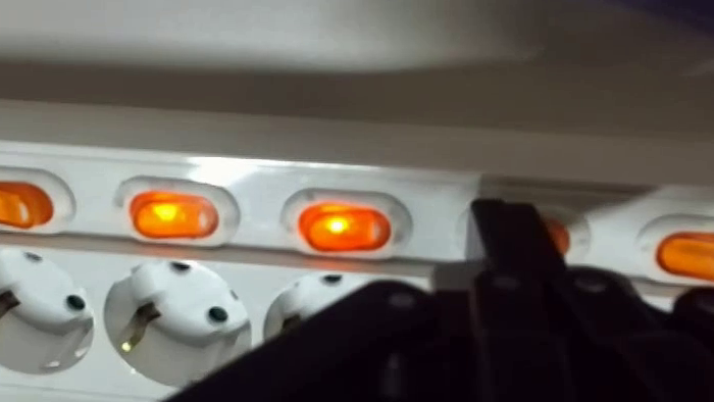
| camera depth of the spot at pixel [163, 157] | 0.172 meters. |
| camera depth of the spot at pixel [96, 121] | 0.183 meters. |
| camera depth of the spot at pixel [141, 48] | 0.205 meters. |
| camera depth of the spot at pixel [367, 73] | 0.201 meters. |
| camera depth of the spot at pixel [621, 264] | 0.175 meters. |
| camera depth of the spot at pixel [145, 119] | 0.185 meters. |
